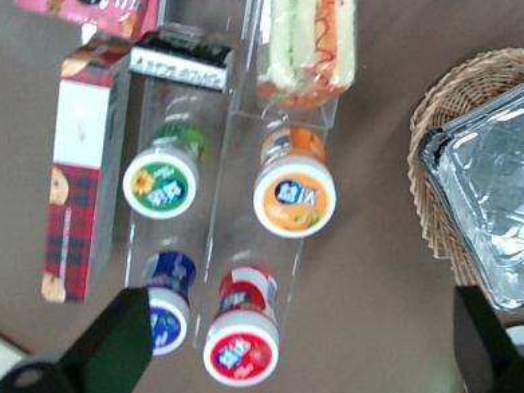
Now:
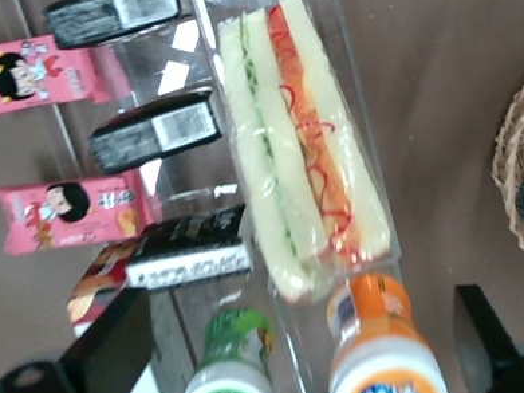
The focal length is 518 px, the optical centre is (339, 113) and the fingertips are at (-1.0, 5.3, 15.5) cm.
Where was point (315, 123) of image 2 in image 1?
out of view
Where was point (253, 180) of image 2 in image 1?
[278, 10]
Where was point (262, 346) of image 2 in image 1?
[198, 155]
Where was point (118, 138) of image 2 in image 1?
out of view
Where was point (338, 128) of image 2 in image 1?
[345, 4]
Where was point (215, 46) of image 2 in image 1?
out of view
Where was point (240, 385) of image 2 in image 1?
[181, 165]
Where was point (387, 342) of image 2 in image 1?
[309, 160]
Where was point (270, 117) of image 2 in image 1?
out of view
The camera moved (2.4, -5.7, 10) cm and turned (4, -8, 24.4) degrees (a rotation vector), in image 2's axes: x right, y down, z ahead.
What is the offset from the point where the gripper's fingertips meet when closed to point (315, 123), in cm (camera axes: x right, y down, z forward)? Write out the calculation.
Same point in image 1: out of view, so can't triangulate
Depth by eye ≈ 22.6 cm
Right of the camera = (x − centre x) × depth / focal length = (315 − 339) × 22.6 / 518 = -1.0 cm
Down from the camera = (y − centre y) × depth / focal length = (123 − 113) × 22.6 / 518 = 0.4 cm
Offset = (right, down, depth) − fingertips = (-1.0, 0.4, 22.6) − (-1.0, 5.3, 15.5) = (0.0, -4.9, 7.1) cm
Between the fingers? no
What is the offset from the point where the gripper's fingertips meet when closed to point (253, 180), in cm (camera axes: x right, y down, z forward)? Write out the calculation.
Same point in image 1: (278, 10)
Lens distortion: small
Without the rotation = (278, 10) rotated by (-4, 8, -24.4) degrees = (320, 66)
Disparity in y = 66 − 180 = -114 px
Pixels from centre = 66 − 113 = -47 px
Depth = (focal length × move down − pixels from centre × move ahead) / disparity = (518 × (-5.7) − (-47) × 10) / (-114) = (-2952.6 − (-470)) / (-114) = -2482.6 / (-114) = 21.8 cm
Right of the camera = (x − centre x) × depth / focal length = (253 − 339) × 21.8 / 518 = -3.6 cm
Down from the camera = (y − centre y) × depth / focal length = (180 − 113) × 21.8 / 518 = 2.8 cm
Offset = (right, down, depth) − fingertips = (-3.6, 2.8, 21.8) − (-1.0, 5.3, 15.5) = (-2.6, -2.5, 6.3) cm
Between the fingers? no
